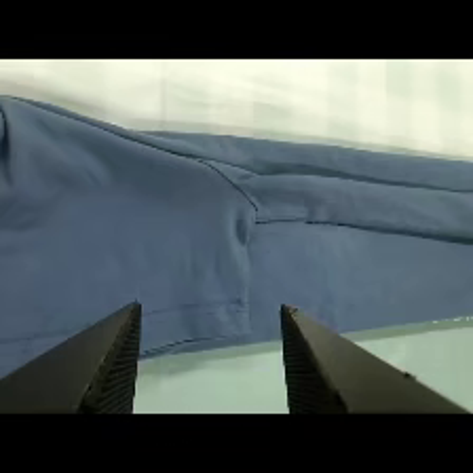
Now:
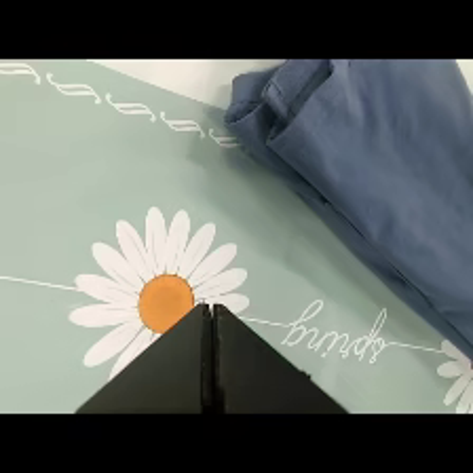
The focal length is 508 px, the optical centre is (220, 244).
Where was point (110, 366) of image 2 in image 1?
out of view
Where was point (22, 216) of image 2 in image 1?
out of view
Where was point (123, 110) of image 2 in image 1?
out of view
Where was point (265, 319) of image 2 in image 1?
out of view
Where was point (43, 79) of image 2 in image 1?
out of view
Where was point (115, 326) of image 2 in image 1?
out of view
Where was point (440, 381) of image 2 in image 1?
out of view
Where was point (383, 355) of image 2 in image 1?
out of view
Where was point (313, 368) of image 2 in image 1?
out of view
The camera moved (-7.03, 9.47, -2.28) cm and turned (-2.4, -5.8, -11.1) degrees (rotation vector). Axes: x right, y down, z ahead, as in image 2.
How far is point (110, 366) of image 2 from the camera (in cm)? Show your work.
Match in image 1: out of view, so can't triangulate
Estimated depth ≈ 30.5 cm
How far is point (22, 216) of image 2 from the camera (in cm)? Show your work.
Match in image 1: out of view, so can't triangulate
Estimated depth ≈ 28.2 cm
